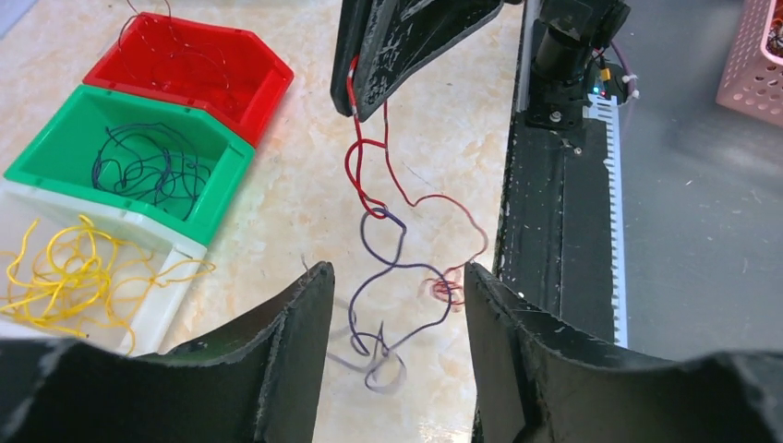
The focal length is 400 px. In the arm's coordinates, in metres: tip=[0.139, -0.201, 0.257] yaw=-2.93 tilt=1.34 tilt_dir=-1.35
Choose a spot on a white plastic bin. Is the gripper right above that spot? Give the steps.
White plastic bin: pixel (28, 203)
Spot straight below the gripper: (407, 365)
Gap right in the image: about -0.348 m
Gap up in the image: about 0.131 m
Image right, in the arm's axes = (cos(yaw), sin(yaw)) = (cos(-2.93), sin(-2.93)) = (-0.978, -0.210)
Image up, in the arm's axes = (-sin(yaw), cos(yaw)) = (0.210, -0.978)
Move = gap right * image right + gap up * image up = -0.348 * (-0.978, -0.210) + 0.131 * (0.210, -0.978) = (0.368, -0.055) m
Target = tip + move = (0.139, -0.201) + (0.368, -0.055) = (0.507, -0.256) m
Distance to move = sqrt(0.368^2 + (-0.055)^2) = 0.372 m
Lined up (within 0.02 m)? 0.372 >= 0.02, so no
